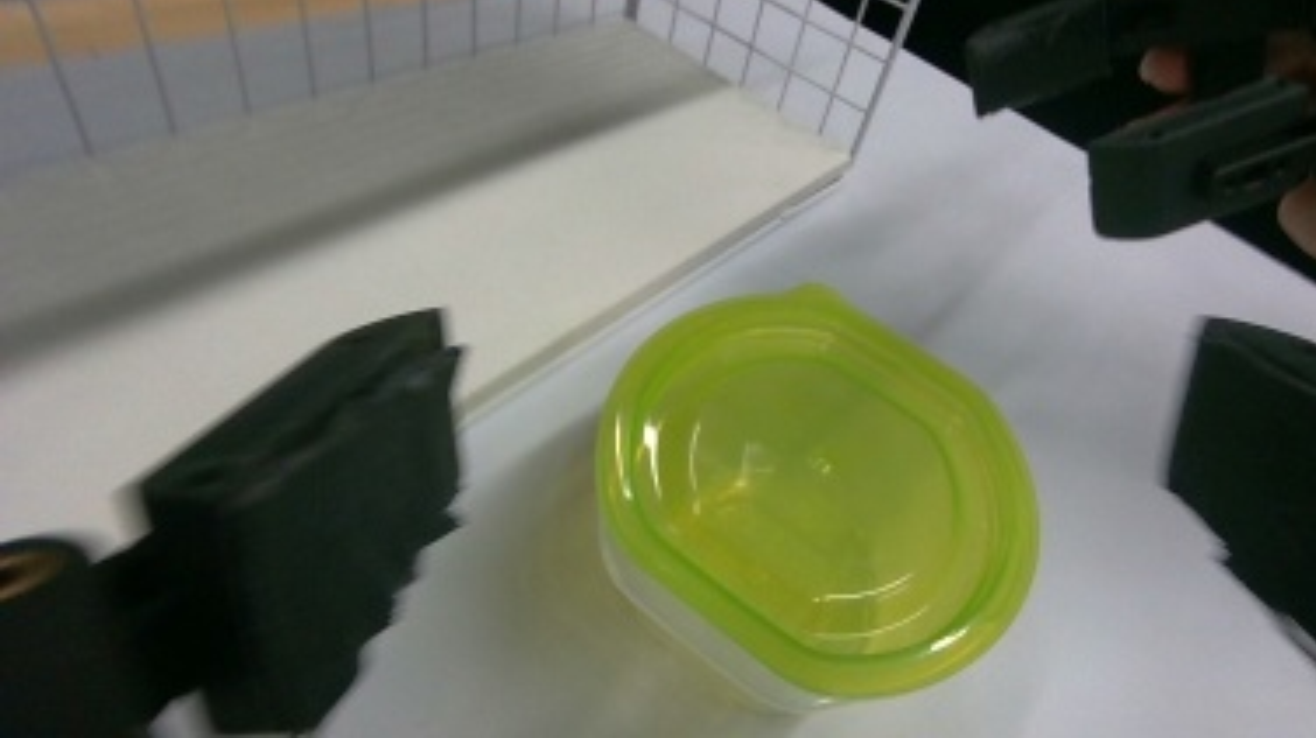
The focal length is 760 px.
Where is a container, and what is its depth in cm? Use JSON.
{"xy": [813, 491], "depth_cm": 17.9}
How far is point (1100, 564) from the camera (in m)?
0.255
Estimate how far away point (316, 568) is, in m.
0.066
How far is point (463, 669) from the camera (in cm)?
18.4
